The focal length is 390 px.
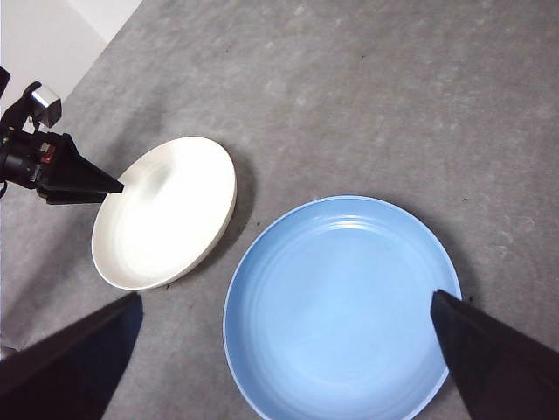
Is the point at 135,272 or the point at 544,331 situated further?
the point at 135,272

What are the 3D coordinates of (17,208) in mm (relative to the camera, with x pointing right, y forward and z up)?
(-429, 632, 0)

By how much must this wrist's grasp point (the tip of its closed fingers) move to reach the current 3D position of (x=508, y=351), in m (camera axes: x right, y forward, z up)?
(0.047, -0.038, -0.001)

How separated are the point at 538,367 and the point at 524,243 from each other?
263mm

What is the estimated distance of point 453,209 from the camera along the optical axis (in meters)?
0.340

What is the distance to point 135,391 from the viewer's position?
384 mm

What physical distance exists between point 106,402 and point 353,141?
1.175 feet

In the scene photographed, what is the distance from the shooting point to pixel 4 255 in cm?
58.5

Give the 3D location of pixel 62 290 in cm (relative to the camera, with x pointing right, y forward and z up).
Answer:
(-28.2, 49.8, -10.2)

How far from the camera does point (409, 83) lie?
0.424 meters

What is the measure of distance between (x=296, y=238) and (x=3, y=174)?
11.53 inches

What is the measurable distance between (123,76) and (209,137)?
0.289 meters

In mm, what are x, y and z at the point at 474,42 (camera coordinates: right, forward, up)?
(196, 414, 174)

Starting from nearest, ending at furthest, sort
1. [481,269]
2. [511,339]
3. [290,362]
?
[511,339] < [481,269] < [290,362]

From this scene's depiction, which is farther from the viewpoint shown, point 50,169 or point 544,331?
point 50,169

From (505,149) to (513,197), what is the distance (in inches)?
1.90

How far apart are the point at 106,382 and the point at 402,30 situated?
0.481 meters

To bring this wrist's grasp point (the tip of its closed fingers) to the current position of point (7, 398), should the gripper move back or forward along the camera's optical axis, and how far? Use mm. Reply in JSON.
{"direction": "back", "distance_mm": 52}

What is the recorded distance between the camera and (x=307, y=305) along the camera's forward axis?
34.7 centimetres

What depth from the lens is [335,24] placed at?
20.54 inches

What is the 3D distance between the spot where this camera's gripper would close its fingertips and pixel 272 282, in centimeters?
24.8

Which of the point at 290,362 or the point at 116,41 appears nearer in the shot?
the point at 290,362

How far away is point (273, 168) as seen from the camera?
44.7 centimetres

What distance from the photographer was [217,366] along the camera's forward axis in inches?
14.25

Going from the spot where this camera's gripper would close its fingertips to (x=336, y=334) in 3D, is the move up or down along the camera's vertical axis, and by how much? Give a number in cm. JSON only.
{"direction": "down", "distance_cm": 7.4}

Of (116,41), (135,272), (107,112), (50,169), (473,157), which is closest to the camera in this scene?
(473,157)

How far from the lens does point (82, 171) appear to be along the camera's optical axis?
17.04 inches
